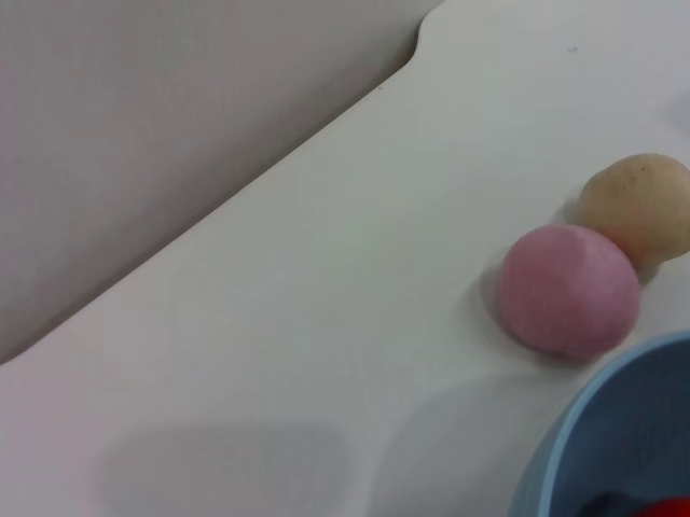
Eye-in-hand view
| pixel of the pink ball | <567, 289> |
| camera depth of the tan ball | 31.7 centimetres |
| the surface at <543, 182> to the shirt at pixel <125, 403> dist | Shirt not visible |
